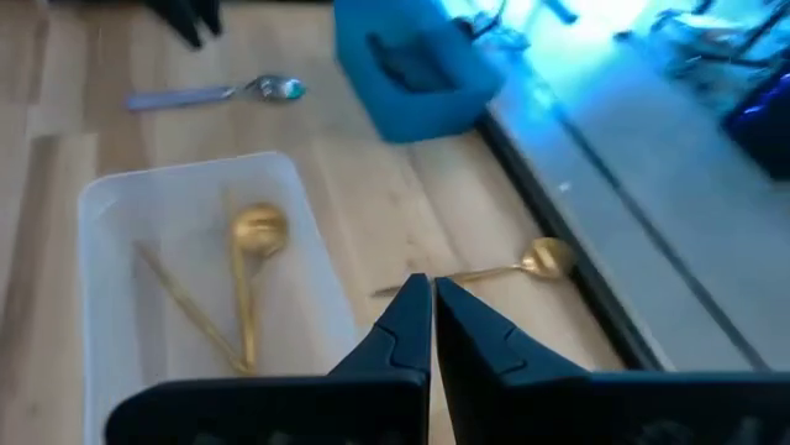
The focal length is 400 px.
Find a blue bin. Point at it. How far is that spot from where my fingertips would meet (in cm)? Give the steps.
Where the fingertips would meet: at (441, 290), depth: about 10.9 cm
Blue bin: at (415, 116), depth: about 38.3 cm
Ahead = object depth - fingertip depth = 38.3 - 10.9 = 27.4 cm
Right of the fingertips: about 0.1 cm
Down from the fingertips: about -12.0 cm
Straight-line distance = sqrt(ahead^2 + right^2 + down^2) = sqrt(27.4^2 + 0.1^2 + (-12.0)^2) = 29.9 cm
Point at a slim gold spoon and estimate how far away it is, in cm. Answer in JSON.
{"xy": [547, 261], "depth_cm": 34.9}
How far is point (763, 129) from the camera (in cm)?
217.8
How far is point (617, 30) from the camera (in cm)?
286.7
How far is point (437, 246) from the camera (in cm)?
35.1
